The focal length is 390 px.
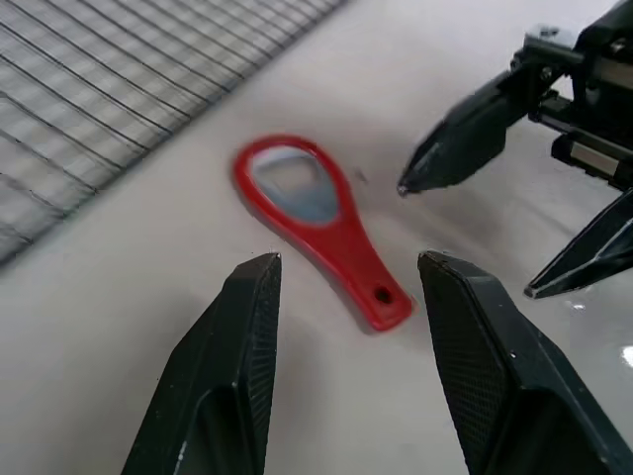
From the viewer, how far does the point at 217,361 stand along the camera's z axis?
6.2 cm

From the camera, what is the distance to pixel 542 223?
0.591ft

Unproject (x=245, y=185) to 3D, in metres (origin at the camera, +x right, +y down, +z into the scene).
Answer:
(-0.025, -0.019, 0.144)

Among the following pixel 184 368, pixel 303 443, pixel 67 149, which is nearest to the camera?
pixel 184 368

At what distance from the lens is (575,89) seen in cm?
13.9

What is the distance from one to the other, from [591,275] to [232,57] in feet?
0.55

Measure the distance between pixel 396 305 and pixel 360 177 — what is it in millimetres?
57

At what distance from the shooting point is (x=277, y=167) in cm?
15.3

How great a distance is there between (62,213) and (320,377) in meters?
0.09

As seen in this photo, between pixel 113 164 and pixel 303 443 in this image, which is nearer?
pixel 303 443

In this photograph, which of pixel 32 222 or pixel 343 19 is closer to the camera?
pixel 32 222

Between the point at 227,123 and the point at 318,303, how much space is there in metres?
0.08

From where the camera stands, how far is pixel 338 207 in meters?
0.15

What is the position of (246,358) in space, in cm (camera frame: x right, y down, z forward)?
(-1.1, 2.0, 6.3)

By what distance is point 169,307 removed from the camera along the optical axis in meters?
0.11

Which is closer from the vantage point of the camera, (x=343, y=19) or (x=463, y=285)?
(x=463, y=285)

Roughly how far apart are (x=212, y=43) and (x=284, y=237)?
0.11 metres

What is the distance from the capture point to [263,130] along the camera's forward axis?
16.3 centimetres

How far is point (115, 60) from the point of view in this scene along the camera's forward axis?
15.8 cm

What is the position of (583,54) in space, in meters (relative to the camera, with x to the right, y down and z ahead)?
(0.090, -0.062, 0.129)

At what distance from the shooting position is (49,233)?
0.373 feet

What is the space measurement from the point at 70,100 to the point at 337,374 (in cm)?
13.4

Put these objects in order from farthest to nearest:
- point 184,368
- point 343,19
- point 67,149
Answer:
point 343,19
point 67,149
point 184,368
